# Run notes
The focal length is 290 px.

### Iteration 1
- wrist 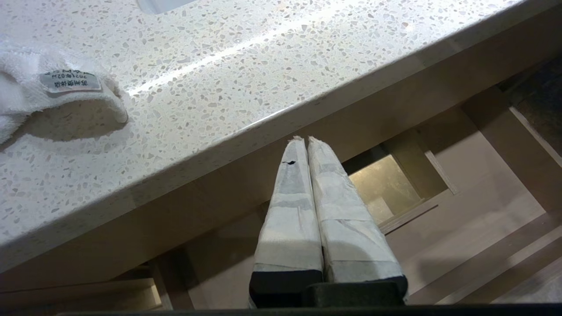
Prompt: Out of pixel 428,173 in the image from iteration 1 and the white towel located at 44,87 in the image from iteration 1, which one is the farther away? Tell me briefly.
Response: Looks like pixel 428,173 in the image from iteration 1.

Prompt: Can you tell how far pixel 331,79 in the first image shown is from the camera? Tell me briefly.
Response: Approximately 19.9 cm.


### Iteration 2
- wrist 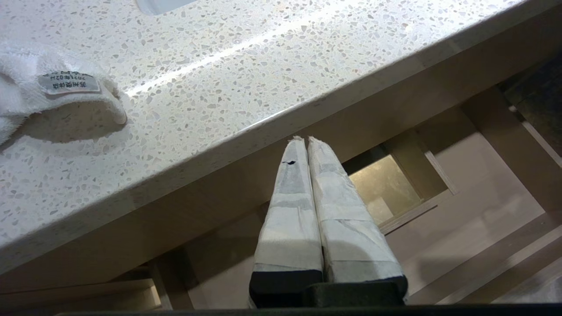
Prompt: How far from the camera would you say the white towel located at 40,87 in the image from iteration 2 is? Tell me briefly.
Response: The depth is 15.6 cm.

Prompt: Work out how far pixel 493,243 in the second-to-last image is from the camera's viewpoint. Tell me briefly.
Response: It's 71.8 cm away.

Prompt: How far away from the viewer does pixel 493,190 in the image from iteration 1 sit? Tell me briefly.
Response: Roughly 76.0 cm from the viewpoint.

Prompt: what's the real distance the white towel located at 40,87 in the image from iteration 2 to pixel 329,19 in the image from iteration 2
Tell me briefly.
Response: approx 19.5 cm

